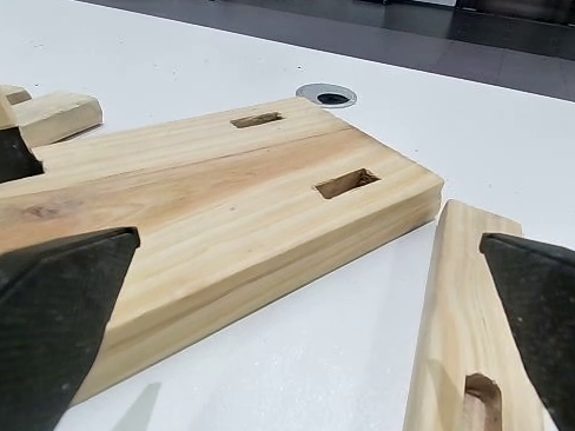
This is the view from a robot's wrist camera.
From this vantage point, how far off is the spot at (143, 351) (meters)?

I'd say 0.127 m.

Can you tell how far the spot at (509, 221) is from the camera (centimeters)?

Approximately 17.7 cm.

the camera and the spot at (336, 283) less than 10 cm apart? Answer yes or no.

No

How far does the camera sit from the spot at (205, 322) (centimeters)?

Maybe 13.7 cm.

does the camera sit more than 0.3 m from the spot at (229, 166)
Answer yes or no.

No

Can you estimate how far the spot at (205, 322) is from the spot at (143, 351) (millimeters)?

Straight line: 22 mm.

